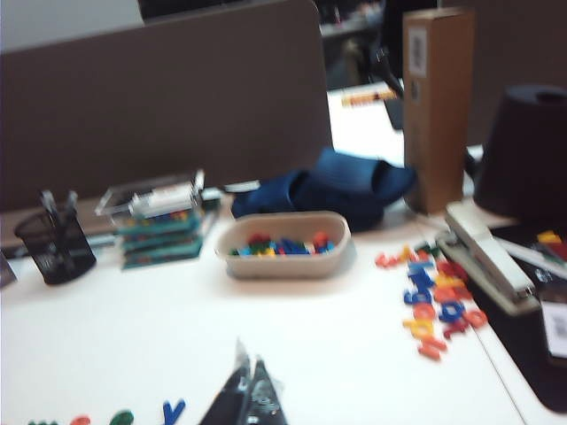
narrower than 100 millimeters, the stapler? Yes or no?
yes
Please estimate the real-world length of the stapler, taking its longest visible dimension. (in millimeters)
About 147 millimeters.
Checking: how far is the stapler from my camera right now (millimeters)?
Approximately 492 millimeters.
